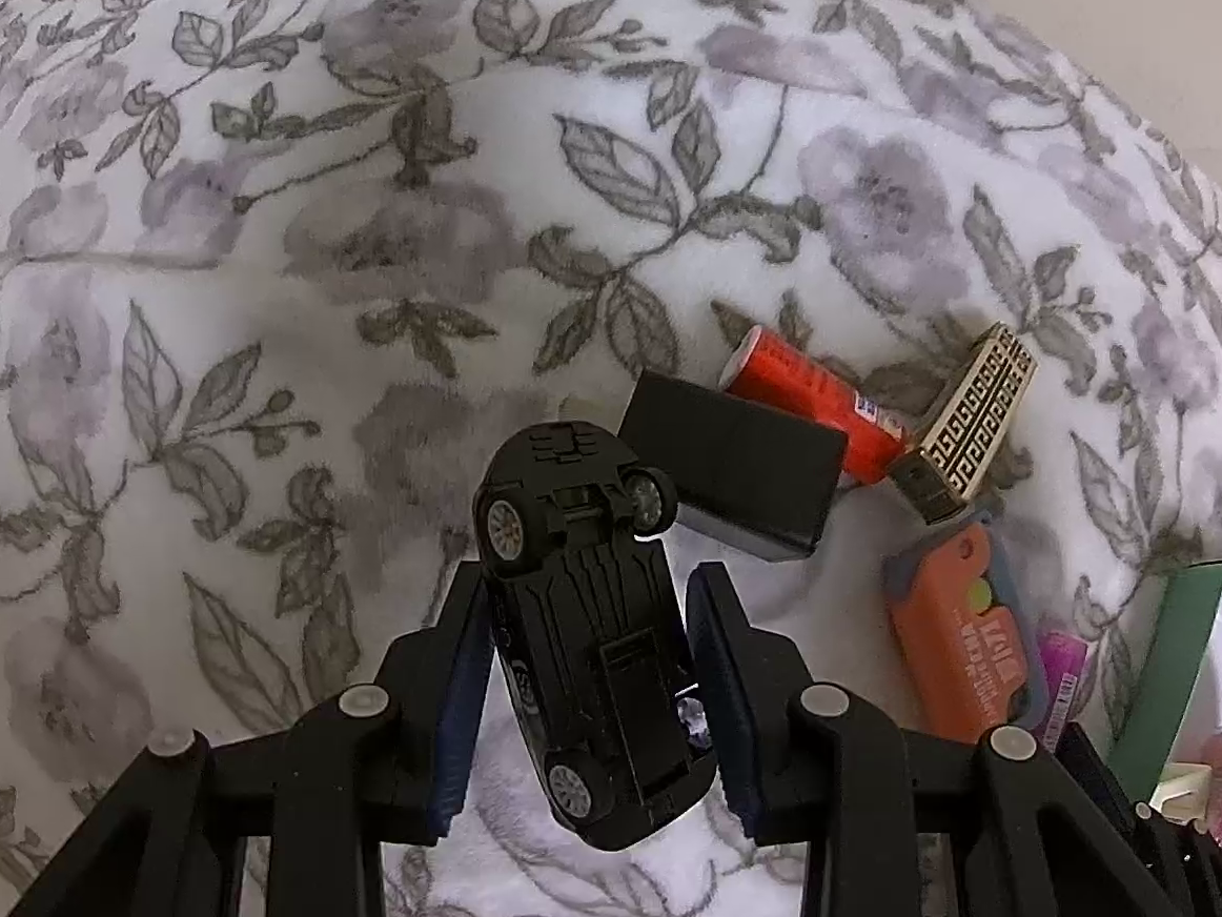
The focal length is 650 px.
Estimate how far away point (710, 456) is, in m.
0.14
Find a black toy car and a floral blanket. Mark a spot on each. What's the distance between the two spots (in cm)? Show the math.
Black toy car: at (590, 639), depth ≈ 10.2 cm
Floral blanket: at (322, 150), depth ≈ 20.2 cm
Difference in the image plane ≈ 16.1 cm
Depth difference = 20.2 - 10.2 = 10.0 cm
Straight-line distance = √(difference in the image plane² + depth difference²) = √(16.1² + 10.0²) = 19.0 cm
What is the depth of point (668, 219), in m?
0.20
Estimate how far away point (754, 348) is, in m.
0.16
